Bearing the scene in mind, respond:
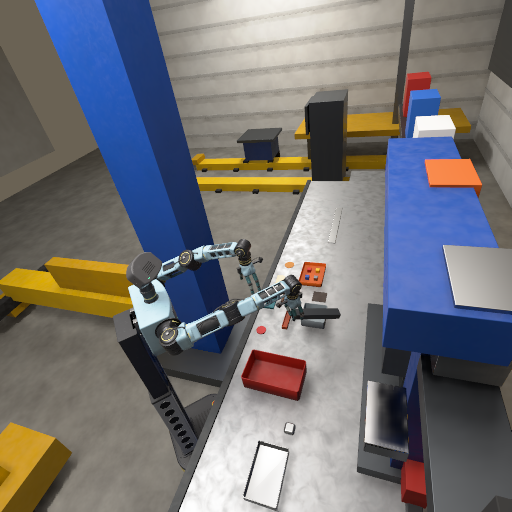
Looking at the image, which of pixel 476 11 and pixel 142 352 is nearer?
pixel 142 352

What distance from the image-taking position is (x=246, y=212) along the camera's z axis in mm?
5042

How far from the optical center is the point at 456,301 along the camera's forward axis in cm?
63.3

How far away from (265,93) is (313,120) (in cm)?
259.0

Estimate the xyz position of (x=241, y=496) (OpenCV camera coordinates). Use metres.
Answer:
(-0.059, 0.974, 1.310)

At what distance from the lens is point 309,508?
1.248m

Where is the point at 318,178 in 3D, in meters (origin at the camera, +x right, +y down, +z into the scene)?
(0.989, -1.227, 5.120)

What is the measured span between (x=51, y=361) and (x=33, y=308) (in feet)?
3.425

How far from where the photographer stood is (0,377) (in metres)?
3.141

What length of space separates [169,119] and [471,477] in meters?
1.973

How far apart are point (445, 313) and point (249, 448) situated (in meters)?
1.183

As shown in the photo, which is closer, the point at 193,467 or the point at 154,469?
the point at 193,467

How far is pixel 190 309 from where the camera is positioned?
8.436ft

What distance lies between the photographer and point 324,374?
168.3 cm

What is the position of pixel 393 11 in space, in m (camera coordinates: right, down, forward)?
(2.250, -4.002, 5.294)

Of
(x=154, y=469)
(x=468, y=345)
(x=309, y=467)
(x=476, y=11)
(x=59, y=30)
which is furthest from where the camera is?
(x=476, y=11)

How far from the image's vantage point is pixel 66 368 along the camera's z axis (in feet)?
10.218

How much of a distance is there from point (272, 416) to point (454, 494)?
1.048m

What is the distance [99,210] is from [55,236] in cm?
87.8

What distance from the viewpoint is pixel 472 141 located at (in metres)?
5.961

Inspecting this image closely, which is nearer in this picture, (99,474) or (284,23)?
(99,474)

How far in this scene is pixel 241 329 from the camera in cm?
303.7

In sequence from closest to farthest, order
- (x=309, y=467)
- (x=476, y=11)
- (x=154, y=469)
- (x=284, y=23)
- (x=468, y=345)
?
(x=468, y=345) < (x=309, y=467) < (x=154, y=469) < (x=476, y=11) < (x=284, y=23)
